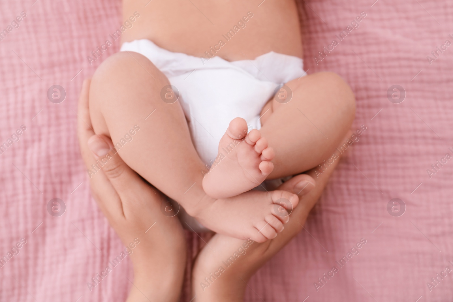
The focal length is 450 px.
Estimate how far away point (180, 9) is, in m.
0.39
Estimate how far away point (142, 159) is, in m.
0.33
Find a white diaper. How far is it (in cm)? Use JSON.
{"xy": [219, 93], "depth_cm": 36.6}
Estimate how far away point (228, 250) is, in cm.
35.1
